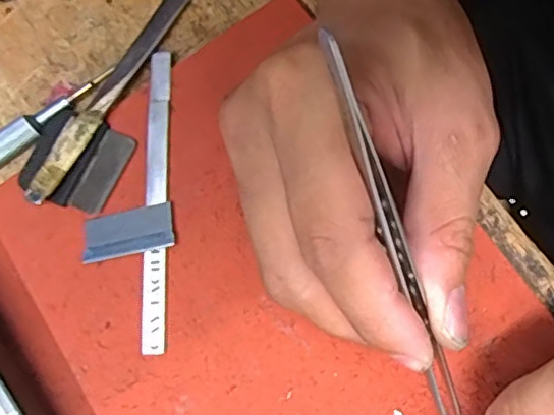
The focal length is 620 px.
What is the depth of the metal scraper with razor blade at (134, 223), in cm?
24.8
